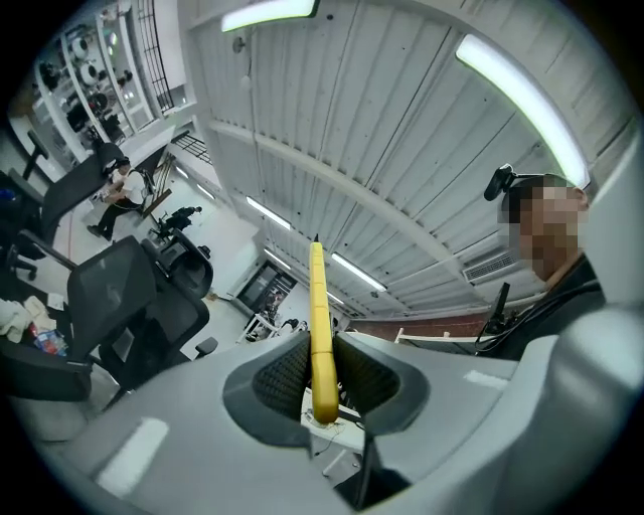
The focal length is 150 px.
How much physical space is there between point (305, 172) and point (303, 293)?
327.1 centimetres

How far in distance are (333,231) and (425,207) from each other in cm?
169.6

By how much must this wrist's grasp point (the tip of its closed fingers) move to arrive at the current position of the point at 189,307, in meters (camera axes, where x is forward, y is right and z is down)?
(0.364, -0.530, 0.149)

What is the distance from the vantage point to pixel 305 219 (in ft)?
10.262

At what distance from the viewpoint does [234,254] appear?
3928 mm

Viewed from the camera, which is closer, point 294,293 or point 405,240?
point 405,240

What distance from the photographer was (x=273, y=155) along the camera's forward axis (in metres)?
2.160

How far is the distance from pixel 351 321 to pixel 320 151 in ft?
16.862

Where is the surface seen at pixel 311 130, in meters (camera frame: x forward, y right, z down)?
(1.519, -0.119, -1.528)

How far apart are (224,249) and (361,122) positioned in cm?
434.9

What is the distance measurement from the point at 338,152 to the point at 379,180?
1.948 feet

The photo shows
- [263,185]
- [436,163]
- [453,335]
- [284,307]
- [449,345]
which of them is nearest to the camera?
[436,163]

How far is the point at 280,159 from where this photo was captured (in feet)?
7.081

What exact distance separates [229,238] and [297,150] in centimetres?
338.5

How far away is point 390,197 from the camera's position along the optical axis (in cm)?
168.2

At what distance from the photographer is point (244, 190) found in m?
3.616

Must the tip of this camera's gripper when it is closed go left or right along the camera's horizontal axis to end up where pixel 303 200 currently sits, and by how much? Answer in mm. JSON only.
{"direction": "left", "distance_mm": 335}

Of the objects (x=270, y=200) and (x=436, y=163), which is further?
(x=270, y=200)

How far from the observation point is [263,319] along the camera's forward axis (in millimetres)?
3040

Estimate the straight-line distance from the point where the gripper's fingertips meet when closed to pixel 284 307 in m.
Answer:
4.401

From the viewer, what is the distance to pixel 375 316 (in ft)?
14.780

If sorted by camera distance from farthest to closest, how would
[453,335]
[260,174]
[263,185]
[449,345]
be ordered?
[263,185] → [260,174] → [453,335] → [449,345]

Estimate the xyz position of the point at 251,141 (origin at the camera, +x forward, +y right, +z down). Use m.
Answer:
(1.891, -1.086, -1.787)

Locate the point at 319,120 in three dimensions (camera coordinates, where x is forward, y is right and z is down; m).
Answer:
(1.367, -0.020, -1.538)

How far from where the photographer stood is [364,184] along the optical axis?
1756 mm

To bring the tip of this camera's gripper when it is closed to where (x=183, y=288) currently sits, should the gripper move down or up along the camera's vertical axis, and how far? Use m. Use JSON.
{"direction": "down", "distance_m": 0.074}

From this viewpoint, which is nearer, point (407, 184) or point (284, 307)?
point (407, 184)
